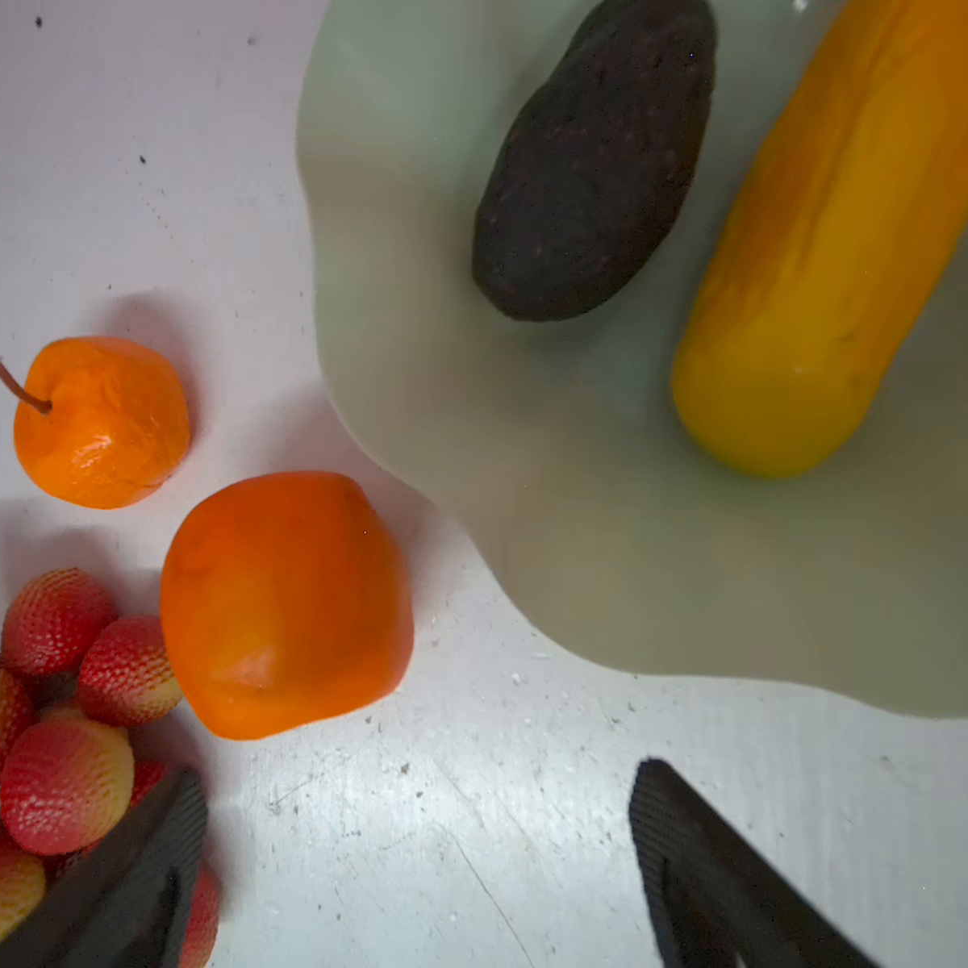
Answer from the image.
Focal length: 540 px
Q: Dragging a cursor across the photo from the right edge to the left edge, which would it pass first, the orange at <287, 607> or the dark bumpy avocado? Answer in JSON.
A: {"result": "the dark bumpy avocado"}
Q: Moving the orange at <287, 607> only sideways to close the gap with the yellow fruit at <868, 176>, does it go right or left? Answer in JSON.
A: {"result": "right"}
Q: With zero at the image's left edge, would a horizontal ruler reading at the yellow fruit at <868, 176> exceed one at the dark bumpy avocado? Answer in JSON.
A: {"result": "yes"}
